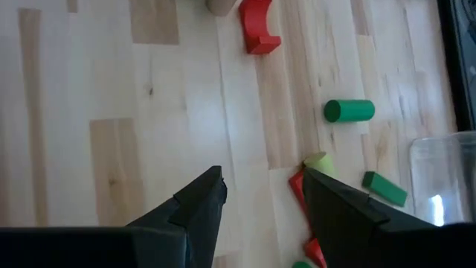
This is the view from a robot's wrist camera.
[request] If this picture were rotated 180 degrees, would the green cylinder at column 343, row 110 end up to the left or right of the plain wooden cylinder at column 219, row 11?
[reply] left
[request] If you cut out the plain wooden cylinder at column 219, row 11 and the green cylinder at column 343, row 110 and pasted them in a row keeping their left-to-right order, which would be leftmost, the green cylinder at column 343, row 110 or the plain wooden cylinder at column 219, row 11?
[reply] the plain wooden cylinder
